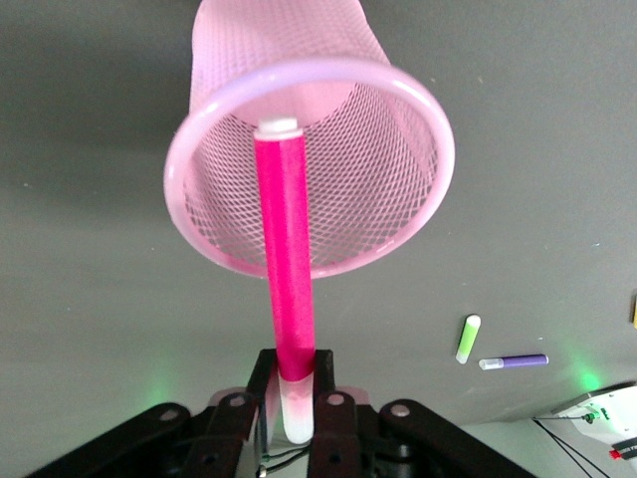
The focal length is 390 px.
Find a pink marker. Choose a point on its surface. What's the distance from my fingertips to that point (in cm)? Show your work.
Where the fingertips would meet: at (297, 389), depth ≈ 16.4 cm
Pink marker: at (280, 141), depth ≈ 10.7 cm
Ahead = object depth − fingertip depth = 10.7 − 16.4 = -5.7 cm
Right of the fingertips ≈ -0.1 cm
Down from the fingertips ≈ -9.0 cm
Distance = √(ahead² + right² + down²) = √((-5.7)² + (-0.1)² + (-9.0)²) = 10.7 cm
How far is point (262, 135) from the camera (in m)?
0.107
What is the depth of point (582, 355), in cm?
66.2
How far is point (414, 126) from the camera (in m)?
0.133
